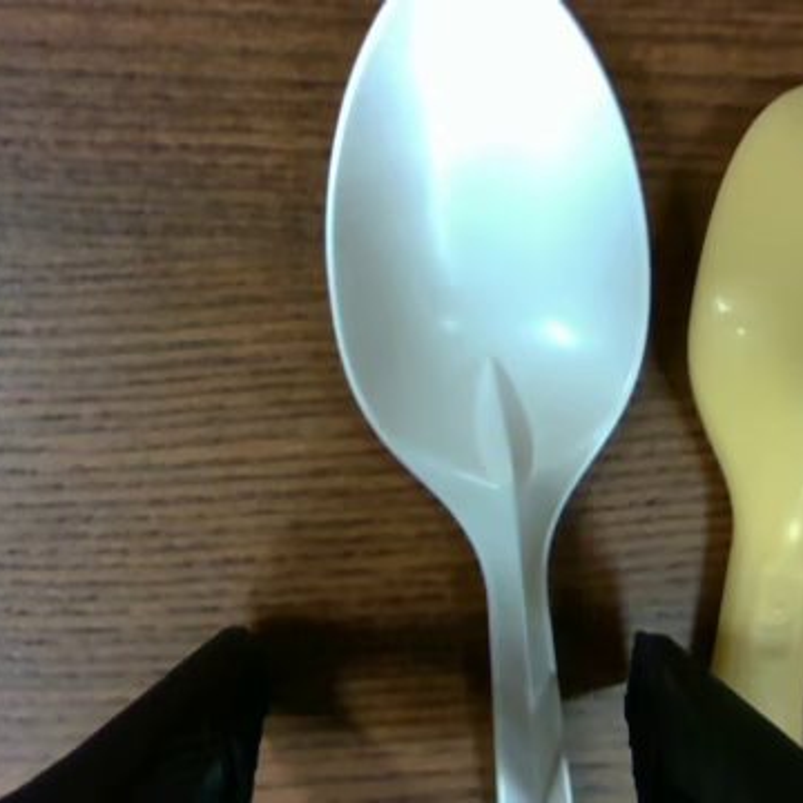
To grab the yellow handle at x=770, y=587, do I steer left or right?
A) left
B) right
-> B) right
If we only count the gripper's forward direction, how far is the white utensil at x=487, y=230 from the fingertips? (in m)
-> 0.011 metres
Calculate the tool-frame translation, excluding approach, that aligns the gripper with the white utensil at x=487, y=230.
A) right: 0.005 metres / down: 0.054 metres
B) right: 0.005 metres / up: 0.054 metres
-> B) right: 0.005 metres / up: 0.054 metres
